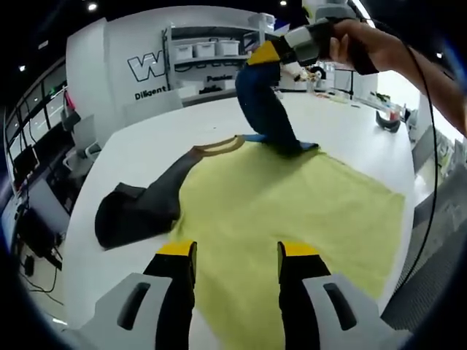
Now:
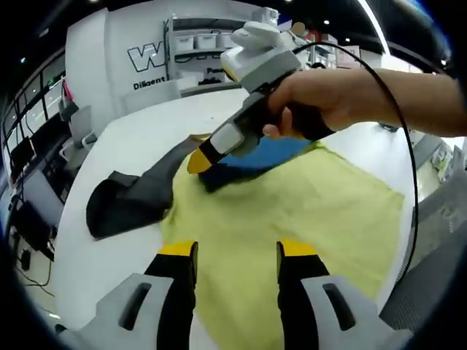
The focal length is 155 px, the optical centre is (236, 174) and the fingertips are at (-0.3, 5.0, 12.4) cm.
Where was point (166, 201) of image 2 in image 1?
[173, 212]
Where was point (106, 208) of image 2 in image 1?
[115, 220]
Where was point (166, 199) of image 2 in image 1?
[174, 210]
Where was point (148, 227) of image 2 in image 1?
[156, 238]
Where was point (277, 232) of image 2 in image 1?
[280, 236]
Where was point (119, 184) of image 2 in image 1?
[127, 196]
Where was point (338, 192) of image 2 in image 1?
[340, 196]
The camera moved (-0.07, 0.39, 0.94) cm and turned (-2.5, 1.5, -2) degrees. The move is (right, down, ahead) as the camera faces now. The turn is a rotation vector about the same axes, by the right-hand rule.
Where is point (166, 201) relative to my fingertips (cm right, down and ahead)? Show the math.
In image 1: (173, 212)
Lens distortion: small
With the camera's turn undone = (173, 212) rotated by (2.5, -1.5, 2) degrees = (168, 203)
Disparity in x = 168 - 166 = 2 px, too small to triangulate
Depth ≈ 18.0 cm
Right of the camera ≈ -9.0 cm
Down from the camera ≈ 3.4 cm
Offset = (right, down, depth) - fingertips = (-9.0, 3.4, 18.0) - (-0.3, 5.0, 12.4) = (-8.7, -1.6, 5.6) cm
Would closing now pinch that exact spot? no
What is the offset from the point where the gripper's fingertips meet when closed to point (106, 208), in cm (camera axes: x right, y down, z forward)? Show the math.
In image 1: (115, 220)
Lens distortion: too large to triangulate
Depth ≈ 17.4 cm
Right of the camera ≈ -20.3 cm
Down from the camera ≈ 5.4 cm
Offset = (right, down, depth) - fingertips = (-20.3, 5.4, 17.4) - (-0.3, 5.0, 12.4) = (-20.0, 0.4, 5.0) cm
Would closing now pinch that exact spot? no
